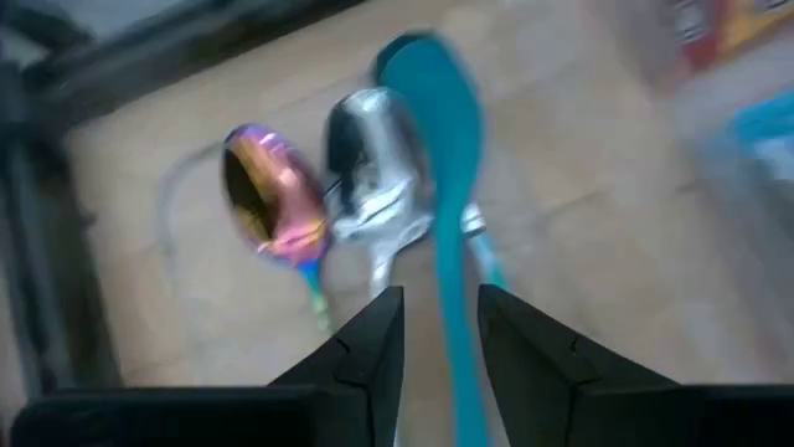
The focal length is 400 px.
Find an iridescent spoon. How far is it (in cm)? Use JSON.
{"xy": [274, 191], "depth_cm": 14.3}
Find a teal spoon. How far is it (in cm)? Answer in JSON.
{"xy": [417, 68], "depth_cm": 13.6}
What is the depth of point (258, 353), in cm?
14.8
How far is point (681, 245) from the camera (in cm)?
14.2
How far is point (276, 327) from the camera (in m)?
0.148
